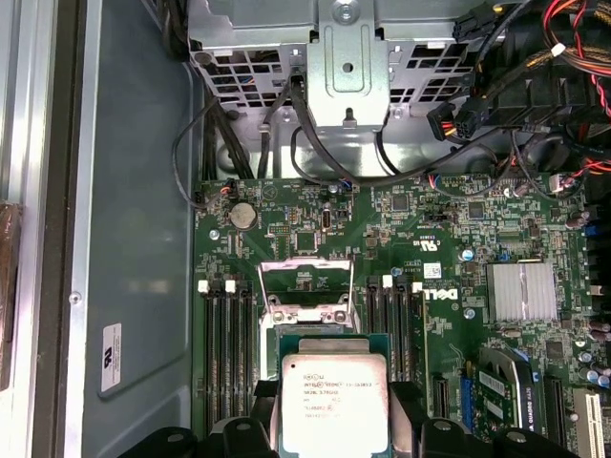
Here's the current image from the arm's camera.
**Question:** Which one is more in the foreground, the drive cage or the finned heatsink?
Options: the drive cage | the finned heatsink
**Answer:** the drive cage

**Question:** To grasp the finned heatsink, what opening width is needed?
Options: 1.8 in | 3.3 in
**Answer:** 1.8 in

